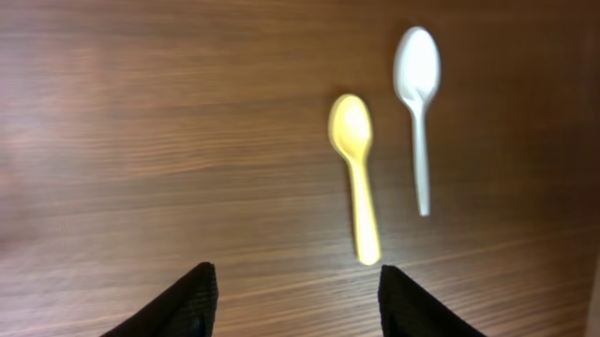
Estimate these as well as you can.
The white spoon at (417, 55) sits 219 millimetres from the gripper's fingertips.
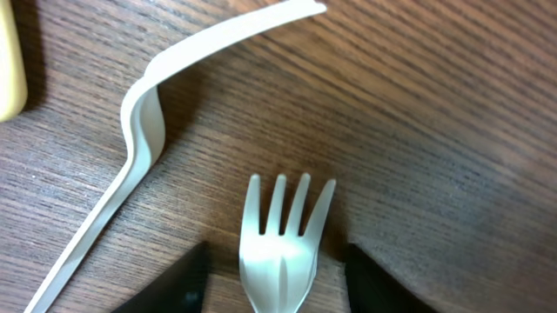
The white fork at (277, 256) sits 3 millimetres from the gripper's fingertips.
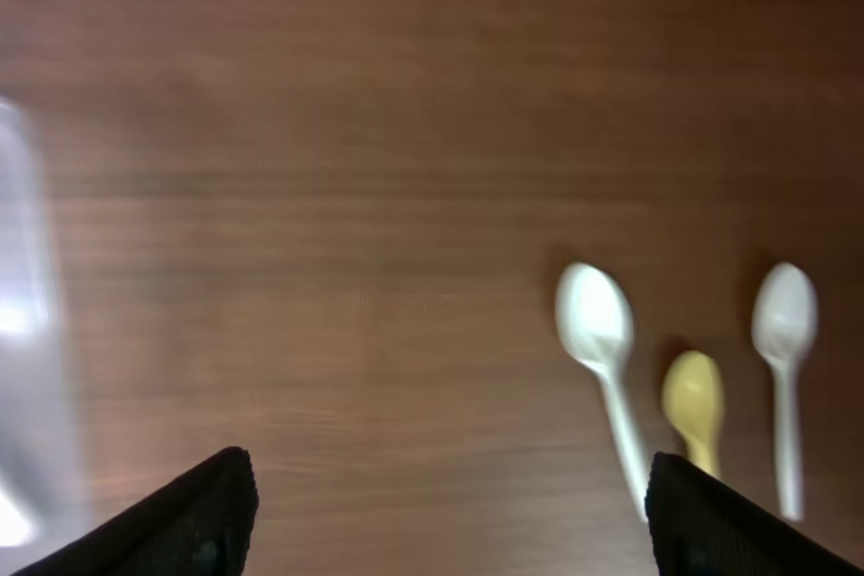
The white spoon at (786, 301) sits 291 millimetres from the gripper's fingertips.
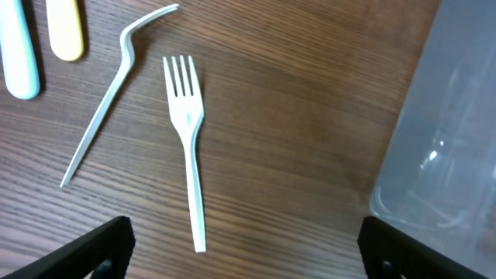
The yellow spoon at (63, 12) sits 200 millimetres from the gripper's fingertips.
